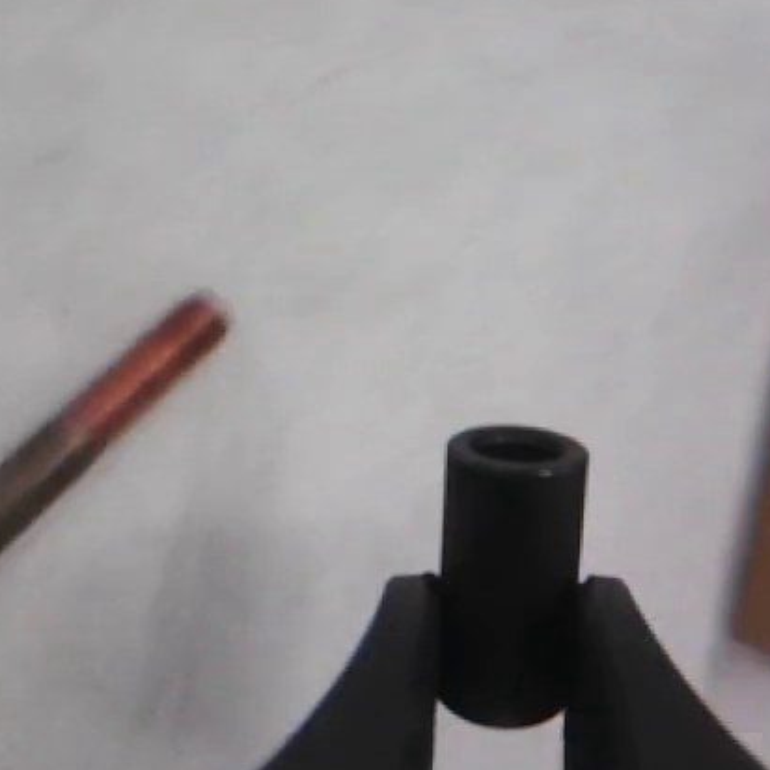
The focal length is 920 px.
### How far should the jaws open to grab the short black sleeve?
Approx. 1.6 centimetres.

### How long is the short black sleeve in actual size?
Approx. 3.7 centimetres.

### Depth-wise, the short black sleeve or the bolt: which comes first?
The short black sleeve.

